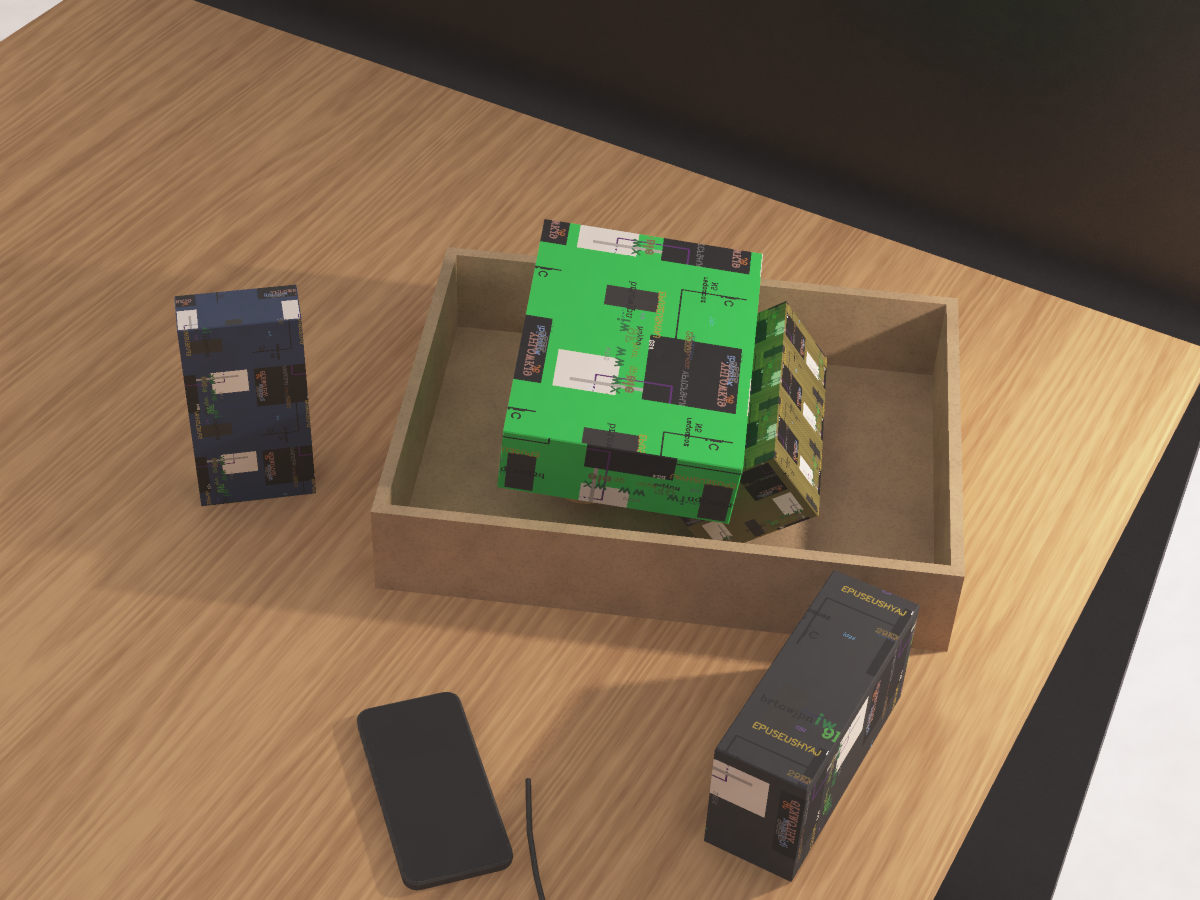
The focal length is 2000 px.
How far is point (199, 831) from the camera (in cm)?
124.3
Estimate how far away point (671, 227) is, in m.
1.72
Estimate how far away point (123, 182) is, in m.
1.74
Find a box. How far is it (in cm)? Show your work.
Position in the image: (809, 725)
Edge pixels: (731, 853), (885, 591)
Apparent span = sqrt((885 - 731)^2 + (853 - 591)^2) = 304 px
True span ≈ 19.5 cm
Distance = focal length * true span / apparent span = 2000 * 19.5 / 304 = 128.3 cm
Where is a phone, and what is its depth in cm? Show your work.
Position in the image: (433, 791)
Edge pixels: (380, 805), (485, 774)
Apparent span = sqrt((485 - 380)^2 + (805 - 774)^2) = 109 px
True span ≈ 7.0 cm
Distance = focal length * true span / apparent span = 2000 * 7.0 / 109 = 128.4 cm
